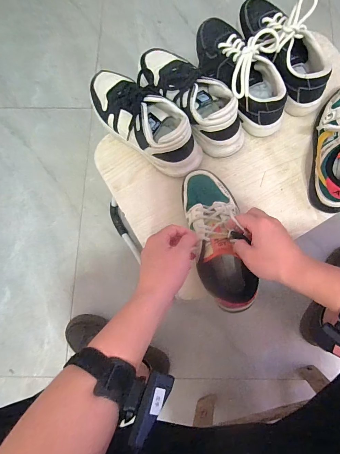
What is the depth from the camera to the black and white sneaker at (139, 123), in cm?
53.0
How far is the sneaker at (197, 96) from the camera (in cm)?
54.3
